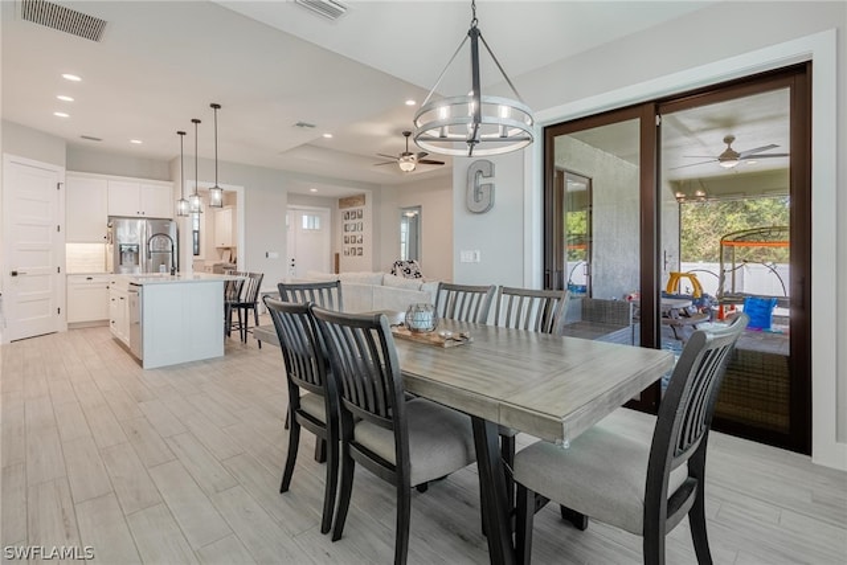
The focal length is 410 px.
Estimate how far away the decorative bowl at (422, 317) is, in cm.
218.9
